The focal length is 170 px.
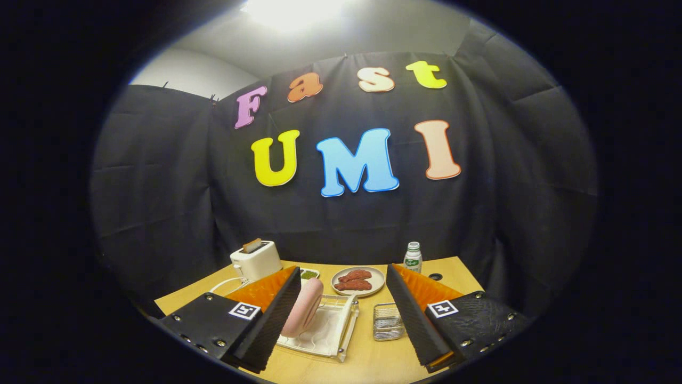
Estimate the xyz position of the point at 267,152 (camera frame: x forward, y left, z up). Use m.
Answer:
(0.856, 0.432, 0.293)

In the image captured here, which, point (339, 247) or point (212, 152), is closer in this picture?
point (339, 247)

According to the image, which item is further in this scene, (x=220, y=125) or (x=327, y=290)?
(x=220, y=125)

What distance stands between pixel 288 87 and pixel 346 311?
1241 mm

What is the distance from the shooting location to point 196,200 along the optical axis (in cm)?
81.8

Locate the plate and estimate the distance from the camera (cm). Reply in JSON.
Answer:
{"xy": [358, 290], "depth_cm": 51.4}

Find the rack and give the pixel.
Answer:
(330, 333)

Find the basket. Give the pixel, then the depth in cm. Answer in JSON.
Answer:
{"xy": [387, 321], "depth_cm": 31.8}

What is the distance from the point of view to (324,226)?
2.652 feet

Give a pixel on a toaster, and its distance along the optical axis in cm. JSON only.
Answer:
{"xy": [256, 259], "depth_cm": 58.4}

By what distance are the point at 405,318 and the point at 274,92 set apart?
1.257 m

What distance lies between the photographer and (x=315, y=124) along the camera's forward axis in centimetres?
79.8

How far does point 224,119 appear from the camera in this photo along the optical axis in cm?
89.9

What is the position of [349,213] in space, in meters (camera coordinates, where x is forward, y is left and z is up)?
(0.775, -0.014, -0.071)

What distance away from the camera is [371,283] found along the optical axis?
1.815 ft

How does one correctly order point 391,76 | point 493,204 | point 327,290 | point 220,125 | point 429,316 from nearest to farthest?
point 429,316 → point 327,290 → point 493,204 → point 391,76 → point 220,125

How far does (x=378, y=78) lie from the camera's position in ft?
2.335

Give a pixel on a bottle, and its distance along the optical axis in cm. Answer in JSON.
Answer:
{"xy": [412, 256], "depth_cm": 46.1}

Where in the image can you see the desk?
(367, 362)

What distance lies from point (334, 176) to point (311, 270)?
49.6 centimetres

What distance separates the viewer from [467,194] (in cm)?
64.0

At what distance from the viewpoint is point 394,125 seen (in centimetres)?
70.6

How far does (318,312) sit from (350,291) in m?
0.150
